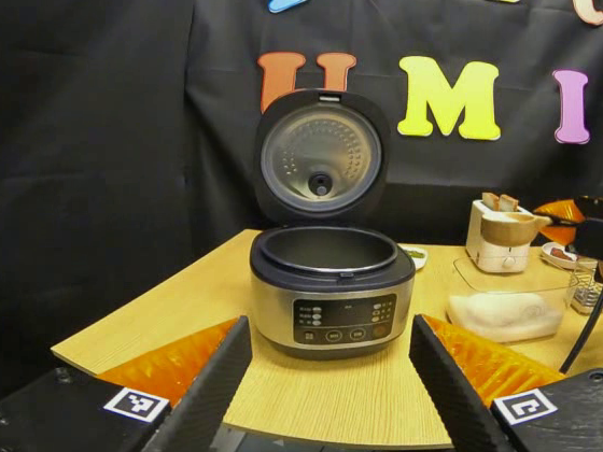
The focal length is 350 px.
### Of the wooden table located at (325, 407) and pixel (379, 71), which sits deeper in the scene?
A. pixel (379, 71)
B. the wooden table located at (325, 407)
A

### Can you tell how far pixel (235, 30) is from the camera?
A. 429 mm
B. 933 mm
B

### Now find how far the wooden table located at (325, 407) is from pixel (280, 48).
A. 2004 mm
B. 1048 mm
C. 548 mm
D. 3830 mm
B

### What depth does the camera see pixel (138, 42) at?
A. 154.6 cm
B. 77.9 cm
B

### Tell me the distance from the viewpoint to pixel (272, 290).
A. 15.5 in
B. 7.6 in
A

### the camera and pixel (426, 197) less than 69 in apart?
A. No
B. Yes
B

